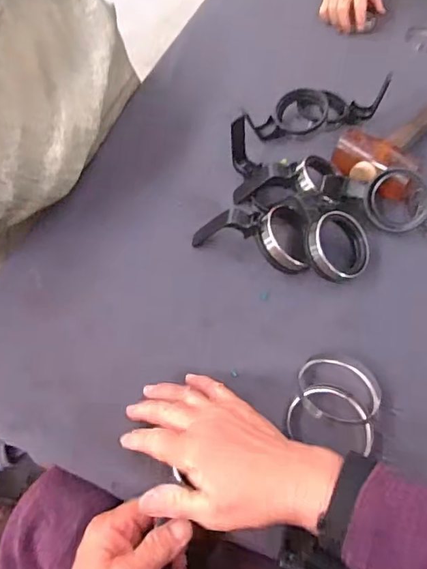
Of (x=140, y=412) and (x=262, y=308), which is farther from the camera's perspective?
(x=262, y=308)

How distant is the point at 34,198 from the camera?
1.589ft

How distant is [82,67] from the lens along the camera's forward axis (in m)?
0.508

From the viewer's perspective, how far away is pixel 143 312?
1.615 ft

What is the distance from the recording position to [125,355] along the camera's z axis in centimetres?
46.9

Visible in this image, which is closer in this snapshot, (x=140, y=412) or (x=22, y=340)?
(x=140, y=412)

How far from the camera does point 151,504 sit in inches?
14.27

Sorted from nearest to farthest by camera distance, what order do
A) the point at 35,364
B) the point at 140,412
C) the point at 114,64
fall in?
the point at 140,412 → the point at 35,364 → the point at 114,64

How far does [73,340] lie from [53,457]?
0.339ft

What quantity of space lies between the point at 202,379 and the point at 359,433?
0.142 metres

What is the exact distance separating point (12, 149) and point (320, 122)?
0.388m

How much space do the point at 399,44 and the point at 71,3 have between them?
1.819 ft

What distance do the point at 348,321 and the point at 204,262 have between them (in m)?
0.161

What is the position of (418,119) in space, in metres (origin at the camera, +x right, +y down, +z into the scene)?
(0.273, -0.221, 0.613)

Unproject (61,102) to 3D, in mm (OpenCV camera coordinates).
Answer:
(-160, -191, 484)

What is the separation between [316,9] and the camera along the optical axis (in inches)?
32.00

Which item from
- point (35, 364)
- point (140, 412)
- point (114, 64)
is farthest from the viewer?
point (114, 64)

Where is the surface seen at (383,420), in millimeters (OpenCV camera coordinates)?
(149, 116, 438)

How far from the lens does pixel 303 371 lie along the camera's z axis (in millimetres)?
448

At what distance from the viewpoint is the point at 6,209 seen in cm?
46.5

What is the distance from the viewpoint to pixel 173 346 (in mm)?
472

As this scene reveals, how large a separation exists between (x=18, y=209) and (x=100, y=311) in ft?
0.438

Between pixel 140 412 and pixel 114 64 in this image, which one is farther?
pixel 114 64
